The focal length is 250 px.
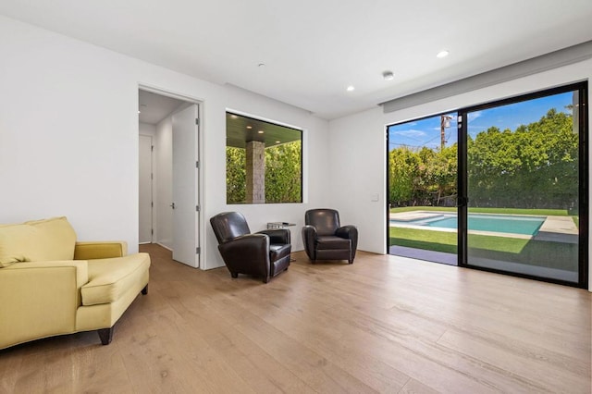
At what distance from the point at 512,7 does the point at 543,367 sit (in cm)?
288

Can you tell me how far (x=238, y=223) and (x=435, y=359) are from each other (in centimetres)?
278

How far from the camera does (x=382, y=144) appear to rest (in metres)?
4.75

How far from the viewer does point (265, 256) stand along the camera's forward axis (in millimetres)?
3146

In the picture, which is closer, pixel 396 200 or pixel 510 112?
pixel 510 112

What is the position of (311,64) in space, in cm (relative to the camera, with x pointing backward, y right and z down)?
(-327, 20, -171)

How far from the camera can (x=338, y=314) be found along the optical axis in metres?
2.33

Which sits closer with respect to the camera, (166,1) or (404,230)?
(166,1)

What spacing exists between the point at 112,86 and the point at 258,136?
2296 millimetres

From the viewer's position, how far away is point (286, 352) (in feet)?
5.79

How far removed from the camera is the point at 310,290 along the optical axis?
295 centimetres

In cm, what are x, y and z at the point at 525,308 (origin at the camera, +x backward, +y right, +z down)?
(-246, 223, 108)

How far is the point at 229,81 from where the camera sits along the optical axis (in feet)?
12.4

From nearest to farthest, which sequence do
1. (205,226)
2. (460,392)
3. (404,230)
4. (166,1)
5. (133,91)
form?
(460,392), (166,1), (133,91), (205,226), (404,230)

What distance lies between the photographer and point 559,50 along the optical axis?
9.77 ft

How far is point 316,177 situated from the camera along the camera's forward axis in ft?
18.0

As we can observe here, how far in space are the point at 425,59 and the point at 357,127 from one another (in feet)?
6.85

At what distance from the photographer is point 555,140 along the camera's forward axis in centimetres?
320

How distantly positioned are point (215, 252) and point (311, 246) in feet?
4.96

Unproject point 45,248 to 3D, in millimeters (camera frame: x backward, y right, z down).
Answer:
(-2049, -2019, 414)

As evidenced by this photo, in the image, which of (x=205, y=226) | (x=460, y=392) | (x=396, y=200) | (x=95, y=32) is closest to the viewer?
(x=460, y=392)

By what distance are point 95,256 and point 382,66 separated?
3967mm

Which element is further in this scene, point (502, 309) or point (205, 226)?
point (205, 226)
